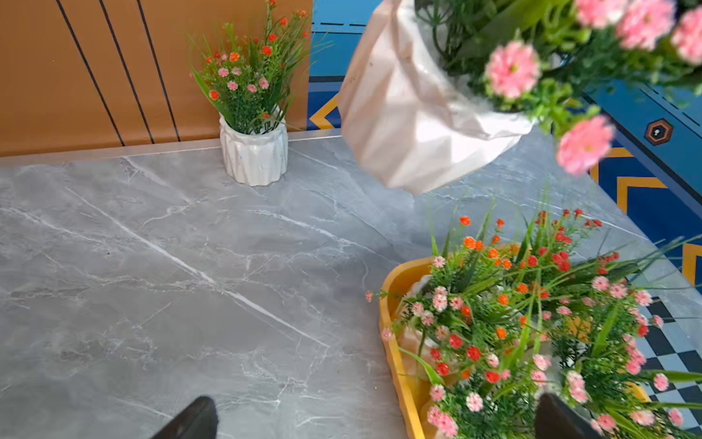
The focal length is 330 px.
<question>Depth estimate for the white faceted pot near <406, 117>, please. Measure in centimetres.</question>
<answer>14.2 cm</answer>
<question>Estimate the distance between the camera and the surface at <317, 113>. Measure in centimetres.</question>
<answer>59.2 cm</answer>
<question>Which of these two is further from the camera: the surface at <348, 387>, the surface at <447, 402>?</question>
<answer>The surface at <348, 387></answer>
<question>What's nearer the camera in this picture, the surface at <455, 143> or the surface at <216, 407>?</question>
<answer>The surface at <455, 143></answer>
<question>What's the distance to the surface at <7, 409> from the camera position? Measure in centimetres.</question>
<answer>29.9 cm</answer>
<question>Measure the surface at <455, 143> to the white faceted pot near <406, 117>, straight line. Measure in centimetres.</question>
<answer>2.3 cm</answer>
